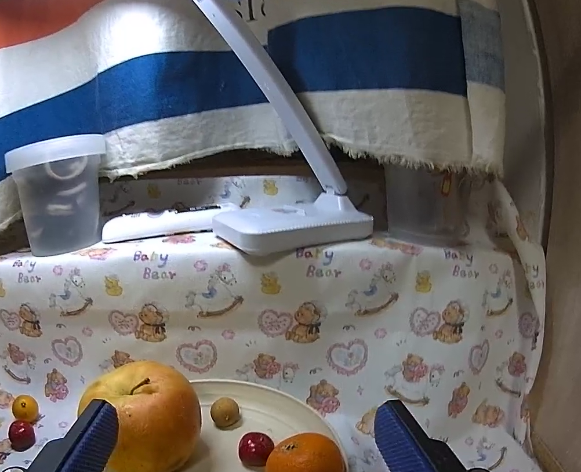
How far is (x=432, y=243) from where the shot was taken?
296 mm

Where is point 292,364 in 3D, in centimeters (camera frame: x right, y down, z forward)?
(0.3, 10.8, 28.7)

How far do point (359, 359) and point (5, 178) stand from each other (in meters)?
0.380

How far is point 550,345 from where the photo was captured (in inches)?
9.84

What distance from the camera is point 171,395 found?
18.8 centimetres

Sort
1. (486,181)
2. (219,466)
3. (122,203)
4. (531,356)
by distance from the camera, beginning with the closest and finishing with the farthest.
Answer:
(219,466)
(531,356)
(486,181)
(122,203)

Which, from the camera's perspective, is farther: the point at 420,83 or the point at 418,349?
the point at 418,349

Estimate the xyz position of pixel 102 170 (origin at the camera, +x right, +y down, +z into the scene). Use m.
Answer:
(-0.184, -0.073, 0.320)

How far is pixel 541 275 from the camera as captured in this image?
10.35 inches

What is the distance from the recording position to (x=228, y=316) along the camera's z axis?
278 mm

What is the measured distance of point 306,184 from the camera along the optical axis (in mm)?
378

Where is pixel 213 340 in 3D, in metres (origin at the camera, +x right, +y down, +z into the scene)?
(-0.063, 0.086, 0.281)

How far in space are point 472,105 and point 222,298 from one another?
235mm

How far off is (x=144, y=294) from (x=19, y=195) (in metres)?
0.164

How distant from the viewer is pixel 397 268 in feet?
0.927

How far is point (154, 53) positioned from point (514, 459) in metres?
0.478

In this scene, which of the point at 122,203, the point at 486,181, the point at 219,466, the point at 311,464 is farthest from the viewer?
the point at 122,203

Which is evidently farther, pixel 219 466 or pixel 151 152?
pixel 151 152

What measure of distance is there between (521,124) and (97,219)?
0.427 metres

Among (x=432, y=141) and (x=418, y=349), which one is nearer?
(x=432, y=141)

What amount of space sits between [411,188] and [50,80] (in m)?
0.378

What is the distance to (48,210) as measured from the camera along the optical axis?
0.866 ft

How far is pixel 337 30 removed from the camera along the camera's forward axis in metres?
0.230
